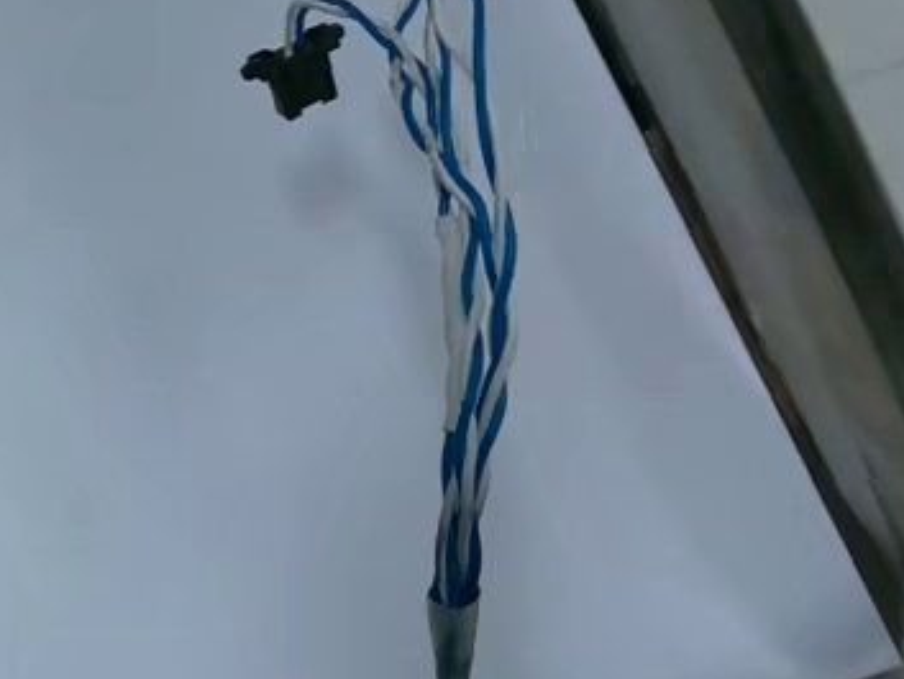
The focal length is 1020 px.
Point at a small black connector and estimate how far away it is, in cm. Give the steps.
Location: (290, 67)
Edge pixels: (290, 48), (316, 104)
Apparent size = √((316 − 290)² + (104 − 48)²) = 62 px
Real size ≈ 1.0 cm
Distance = focal length × real size / apparent size = 1020 × 1.0 / 62 = 16.5 cm
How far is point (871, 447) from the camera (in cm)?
17.3
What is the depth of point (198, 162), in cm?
17.4
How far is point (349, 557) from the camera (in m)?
0.181
